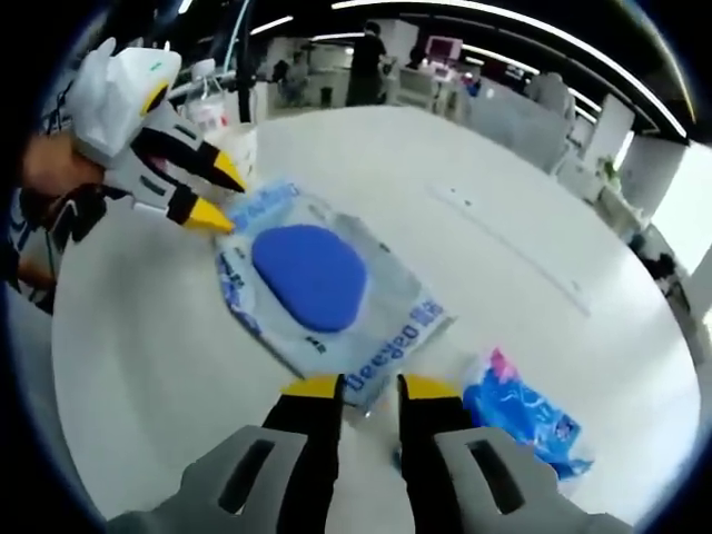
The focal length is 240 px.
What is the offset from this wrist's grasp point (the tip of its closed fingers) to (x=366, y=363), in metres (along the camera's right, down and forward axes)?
(-0.011, 0.001, 0.007)

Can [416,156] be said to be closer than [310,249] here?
No

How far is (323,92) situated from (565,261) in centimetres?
461.6

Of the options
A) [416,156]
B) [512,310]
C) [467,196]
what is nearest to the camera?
[512,310]

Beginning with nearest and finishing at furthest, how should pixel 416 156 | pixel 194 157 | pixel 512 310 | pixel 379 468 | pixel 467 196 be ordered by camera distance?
pixel 379 468, pixel 194 157, pixel 512 310, pixel 467 196, pixel 416 156

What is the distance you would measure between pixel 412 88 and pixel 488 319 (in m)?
2.952

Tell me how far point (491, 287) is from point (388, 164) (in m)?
0.246

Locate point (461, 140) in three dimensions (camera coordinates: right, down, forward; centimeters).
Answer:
(25.8, -35.6, 53.9)

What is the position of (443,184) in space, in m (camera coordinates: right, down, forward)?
(0.115, -0.130, 0.327)

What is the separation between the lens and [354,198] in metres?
0.267

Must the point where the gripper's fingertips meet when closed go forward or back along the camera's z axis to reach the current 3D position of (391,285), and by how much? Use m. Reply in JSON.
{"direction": "forward", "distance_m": 0.048}

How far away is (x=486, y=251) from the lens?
24.0cm

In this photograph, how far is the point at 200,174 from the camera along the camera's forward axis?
163mm

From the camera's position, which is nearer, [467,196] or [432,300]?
[432,300]

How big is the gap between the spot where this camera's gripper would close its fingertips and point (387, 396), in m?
0.026

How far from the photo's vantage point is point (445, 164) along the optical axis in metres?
0.388

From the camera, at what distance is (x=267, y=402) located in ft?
0.397

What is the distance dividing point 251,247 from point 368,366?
0.450 feet

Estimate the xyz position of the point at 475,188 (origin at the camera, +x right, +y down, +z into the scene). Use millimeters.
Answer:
(178, -134, 341)

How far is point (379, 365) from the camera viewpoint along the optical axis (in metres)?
0.130

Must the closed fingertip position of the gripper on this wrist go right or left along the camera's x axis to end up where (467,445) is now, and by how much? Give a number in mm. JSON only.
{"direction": "right", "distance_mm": 19}

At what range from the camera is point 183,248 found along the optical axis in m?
0.186

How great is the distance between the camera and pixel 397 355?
0.438 ft

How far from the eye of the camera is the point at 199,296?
6.24 inches

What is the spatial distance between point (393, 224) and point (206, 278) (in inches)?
7.51

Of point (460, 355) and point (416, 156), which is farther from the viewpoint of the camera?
point (416, 156)

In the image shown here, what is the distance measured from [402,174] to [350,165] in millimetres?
77
